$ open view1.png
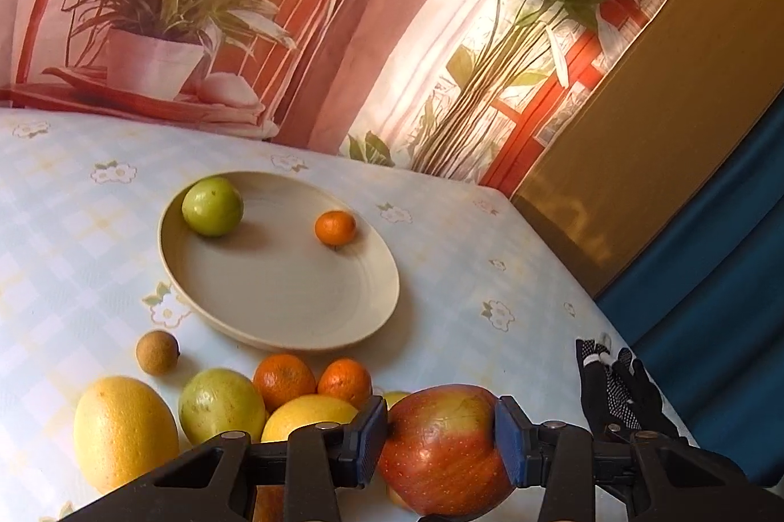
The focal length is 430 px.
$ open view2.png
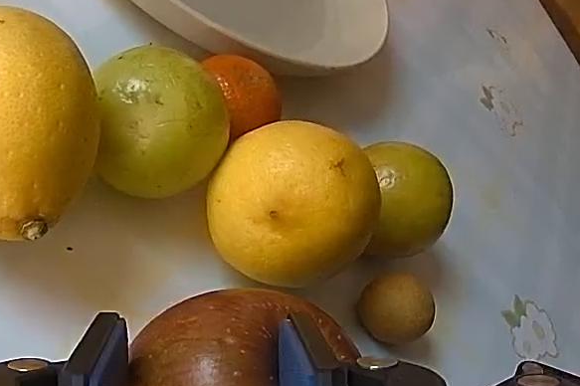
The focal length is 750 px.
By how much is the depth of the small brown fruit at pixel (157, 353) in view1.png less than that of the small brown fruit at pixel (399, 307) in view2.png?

67mm

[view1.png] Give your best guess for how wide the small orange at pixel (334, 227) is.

roughly 37mm

